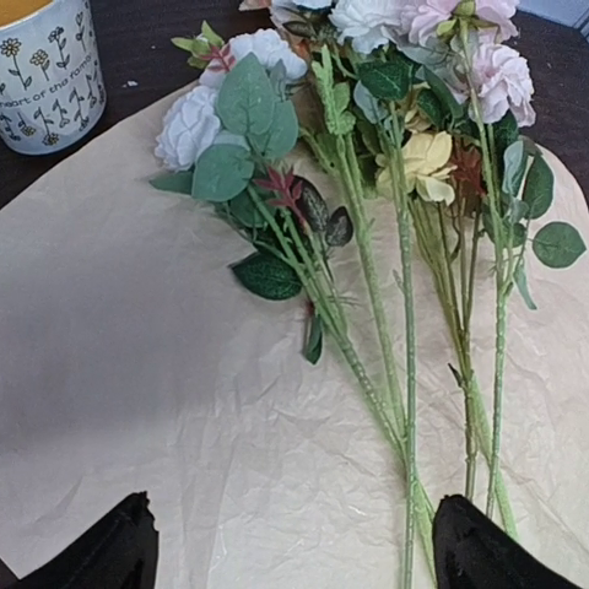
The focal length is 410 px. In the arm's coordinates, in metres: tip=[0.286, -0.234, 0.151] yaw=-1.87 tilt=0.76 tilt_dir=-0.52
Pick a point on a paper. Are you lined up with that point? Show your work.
Paper: pixel (86, 361)
Where the gripper would land if it went straight down: (246, 474)
Error right in the image ≈ -0.096 m
Error up in the image ≈ 0.059 m
Image right, in the arm's axes = (cos(yaw), sin(yaw)) = (cos(-1.87), sin(-1.87)) = (-0.295, -0.956)
Image up, in the arm's axes = (-sin(yaw), cos(yaw)) = (0.956, -0.295)
Move = error right × image right + error up × image up = -0.096 × (-0.295, -0.956) + 0.059 × (0.956, -0.295) = (0.085, 0.074) m
New position = tip + move = (0.286, -0.234) + (0.085, 0.074) = (0.371, -0.160) m
Length of the move = √(0.085² + 0.074²) = 0.113 m
Lined up (within 0.02 m)? 0.113 ≥ 0.02, so no
